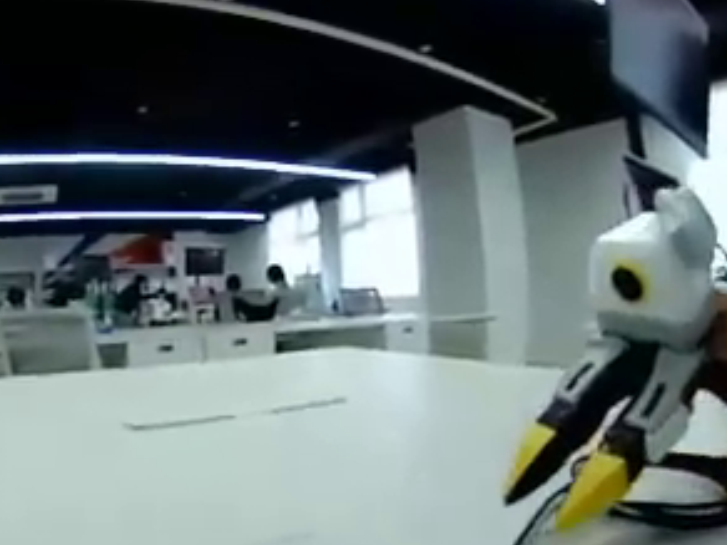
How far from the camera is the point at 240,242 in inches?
237.90

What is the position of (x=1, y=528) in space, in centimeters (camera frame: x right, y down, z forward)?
(-21.5, 15.7, 23.5)

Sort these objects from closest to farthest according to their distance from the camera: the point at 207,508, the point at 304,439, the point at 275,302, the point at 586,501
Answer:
the point at 586,501 → the point at 207,508 → the point at 304,439 → the point at 275,302

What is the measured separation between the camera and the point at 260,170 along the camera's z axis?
18.848ft

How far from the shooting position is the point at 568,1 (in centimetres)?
323.0

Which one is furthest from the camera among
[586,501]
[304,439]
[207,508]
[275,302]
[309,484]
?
[275,302]

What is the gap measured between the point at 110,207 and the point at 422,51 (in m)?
3.673

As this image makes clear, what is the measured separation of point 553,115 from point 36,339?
194.54 inches

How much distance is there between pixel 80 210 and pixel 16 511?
560.1 cm

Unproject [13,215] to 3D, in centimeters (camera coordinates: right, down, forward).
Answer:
(-366.1, -72.8, 469.1)

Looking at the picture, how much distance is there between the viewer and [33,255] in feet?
16.239

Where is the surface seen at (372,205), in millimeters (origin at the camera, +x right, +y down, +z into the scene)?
(122, -793, 6235)

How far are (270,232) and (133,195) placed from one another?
5.463ft

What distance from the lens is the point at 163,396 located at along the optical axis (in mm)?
743

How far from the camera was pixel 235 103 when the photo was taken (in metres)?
4.441

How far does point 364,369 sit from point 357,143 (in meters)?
4.969

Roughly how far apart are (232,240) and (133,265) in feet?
3.949

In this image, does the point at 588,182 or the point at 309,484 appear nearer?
the point at 309,484

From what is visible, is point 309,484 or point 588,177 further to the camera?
point 588,177

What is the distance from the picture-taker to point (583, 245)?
5.294 metres

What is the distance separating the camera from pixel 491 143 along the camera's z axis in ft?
15.745

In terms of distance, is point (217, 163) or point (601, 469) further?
point (217, 163)

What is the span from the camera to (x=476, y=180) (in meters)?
4.581
